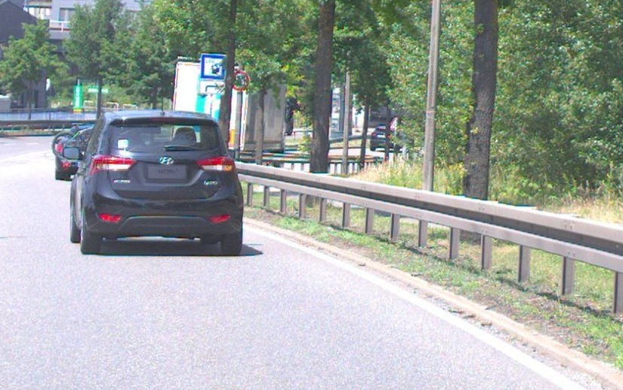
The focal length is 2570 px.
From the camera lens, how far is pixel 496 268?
80.8ft

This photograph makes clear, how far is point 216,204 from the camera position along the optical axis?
27224mm

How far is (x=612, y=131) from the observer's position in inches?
1808

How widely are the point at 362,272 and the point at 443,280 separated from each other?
6.59 ft

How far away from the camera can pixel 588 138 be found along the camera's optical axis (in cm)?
4748

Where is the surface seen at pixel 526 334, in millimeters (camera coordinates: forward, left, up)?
(17682, -1478, -955)

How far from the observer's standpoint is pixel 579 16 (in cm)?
4759

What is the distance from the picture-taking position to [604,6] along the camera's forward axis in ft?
151

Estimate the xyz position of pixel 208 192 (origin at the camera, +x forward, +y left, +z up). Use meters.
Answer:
(27.21, 1.09, 0.02)

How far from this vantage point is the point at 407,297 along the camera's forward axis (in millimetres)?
21659

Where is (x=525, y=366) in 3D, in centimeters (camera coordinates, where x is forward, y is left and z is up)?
(1553, -129, -103)

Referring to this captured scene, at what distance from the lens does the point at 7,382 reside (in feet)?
48.0

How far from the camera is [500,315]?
19.1m

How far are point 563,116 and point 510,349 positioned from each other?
1229 inches
